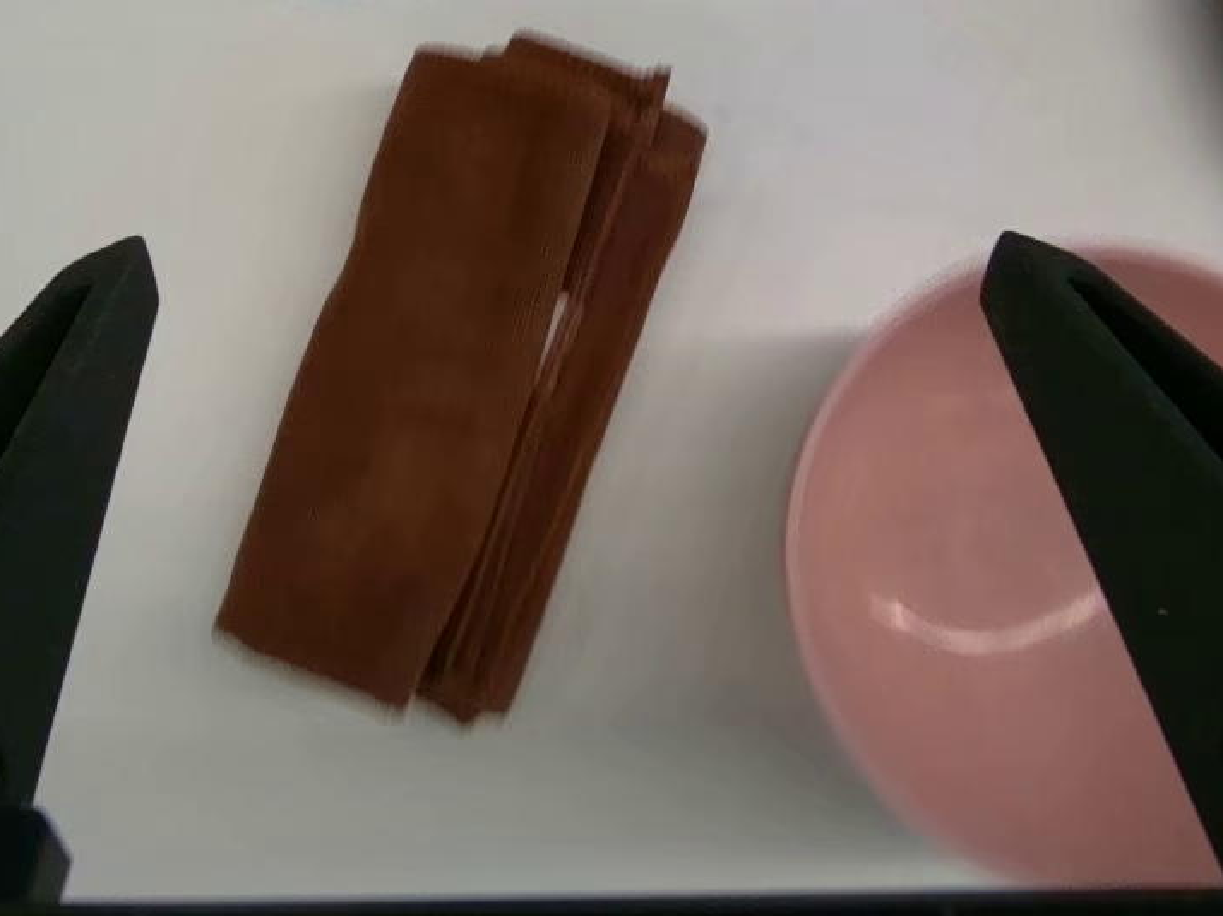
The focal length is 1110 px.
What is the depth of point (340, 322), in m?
0.300
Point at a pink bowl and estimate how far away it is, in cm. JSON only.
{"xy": [975, 684], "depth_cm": 30.0}
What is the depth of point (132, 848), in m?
0.311
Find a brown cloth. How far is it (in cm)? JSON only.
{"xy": [533, 170], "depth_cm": 29.2}
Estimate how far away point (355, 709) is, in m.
0.316
